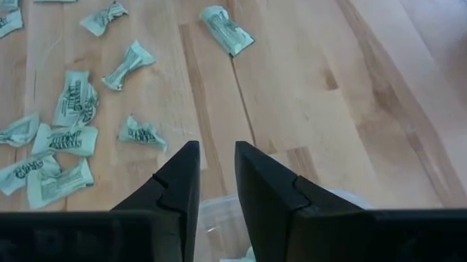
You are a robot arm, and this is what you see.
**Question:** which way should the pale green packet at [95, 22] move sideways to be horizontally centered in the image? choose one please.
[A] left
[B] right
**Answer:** [B]

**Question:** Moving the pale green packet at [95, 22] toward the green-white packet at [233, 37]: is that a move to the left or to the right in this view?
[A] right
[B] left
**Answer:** [A]

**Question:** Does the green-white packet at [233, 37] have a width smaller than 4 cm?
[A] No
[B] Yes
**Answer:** [B]

